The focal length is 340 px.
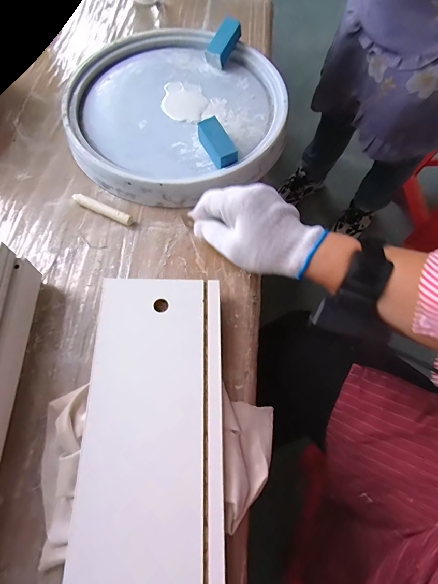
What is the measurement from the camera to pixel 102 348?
31.5 cm

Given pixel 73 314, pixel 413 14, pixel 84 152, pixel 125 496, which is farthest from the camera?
pixel 413 14

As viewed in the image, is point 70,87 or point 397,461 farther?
point 70,87

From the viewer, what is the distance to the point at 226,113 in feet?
1.513

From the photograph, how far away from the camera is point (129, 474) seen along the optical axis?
0.304 meters

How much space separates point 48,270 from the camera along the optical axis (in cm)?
38.4

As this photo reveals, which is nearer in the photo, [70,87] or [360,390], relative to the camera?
[360,390]

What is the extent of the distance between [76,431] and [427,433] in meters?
0.363

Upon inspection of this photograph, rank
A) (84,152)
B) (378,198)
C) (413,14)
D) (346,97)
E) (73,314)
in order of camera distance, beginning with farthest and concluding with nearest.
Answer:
1. (378,198)
2. (346,97)
3. (413,14)
4. (84,152)
5. (73,314)

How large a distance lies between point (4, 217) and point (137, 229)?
0.542 ft

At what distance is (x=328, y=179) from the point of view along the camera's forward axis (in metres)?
1.683

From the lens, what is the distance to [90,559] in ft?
0.873

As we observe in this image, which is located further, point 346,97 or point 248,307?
point 346,97

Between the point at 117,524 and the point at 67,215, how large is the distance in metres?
0.333

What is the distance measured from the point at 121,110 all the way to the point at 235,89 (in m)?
0.164

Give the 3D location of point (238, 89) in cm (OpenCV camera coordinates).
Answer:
(2.8, -28.8, 48.2)

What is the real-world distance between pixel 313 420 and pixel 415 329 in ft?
0.765

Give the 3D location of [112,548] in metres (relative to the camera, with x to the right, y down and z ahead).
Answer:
(-0.088, 0.212, 0.279)

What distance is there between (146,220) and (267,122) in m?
0.215

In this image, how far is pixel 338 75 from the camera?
933 millimetres

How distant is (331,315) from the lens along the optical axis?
1.024ft

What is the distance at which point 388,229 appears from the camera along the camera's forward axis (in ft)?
4.918

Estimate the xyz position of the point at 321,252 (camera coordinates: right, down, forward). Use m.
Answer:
(0.096, -0.037, 0.318)
